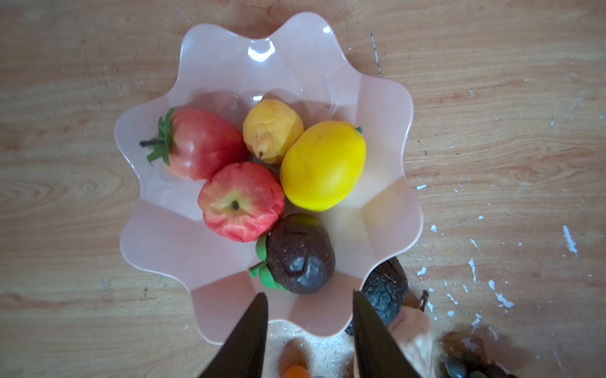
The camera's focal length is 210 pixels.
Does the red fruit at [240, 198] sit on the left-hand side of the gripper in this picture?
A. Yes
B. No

A

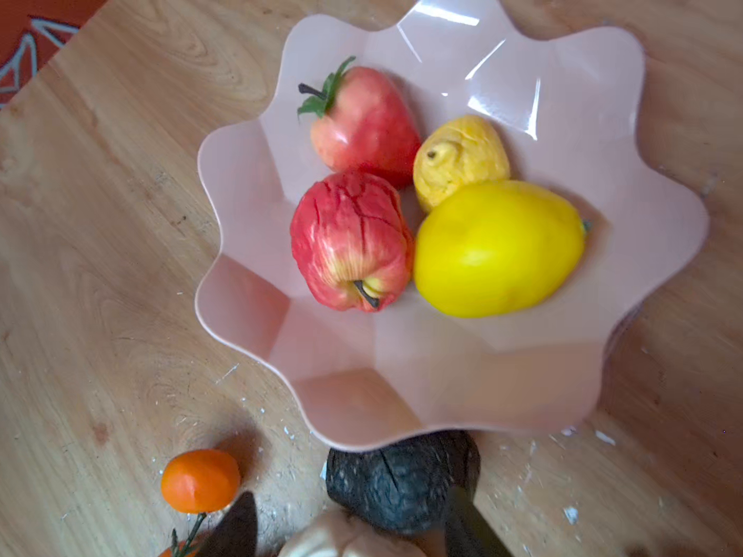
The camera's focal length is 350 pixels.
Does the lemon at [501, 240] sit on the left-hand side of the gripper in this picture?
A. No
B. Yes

A

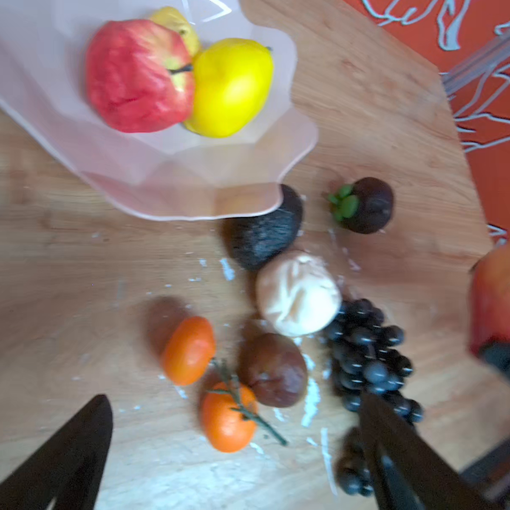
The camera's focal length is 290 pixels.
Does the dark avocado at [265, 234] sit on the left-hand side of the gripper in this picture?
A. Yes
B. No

B

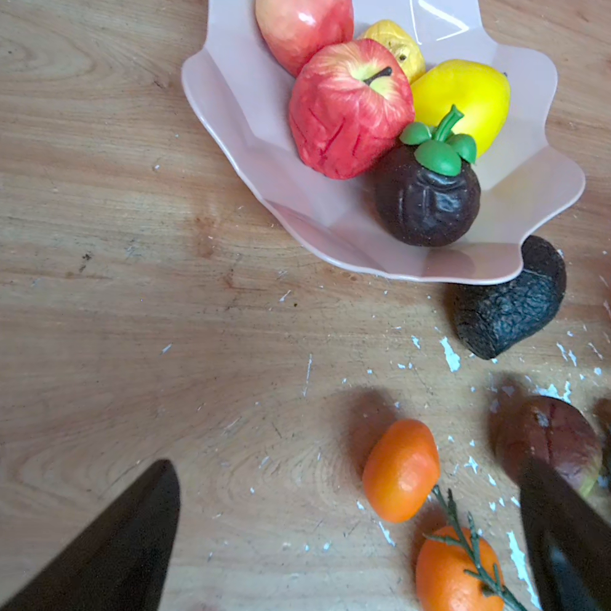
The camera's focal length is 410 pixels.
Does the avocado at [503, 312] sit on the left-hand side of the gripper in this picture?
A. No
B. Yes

A

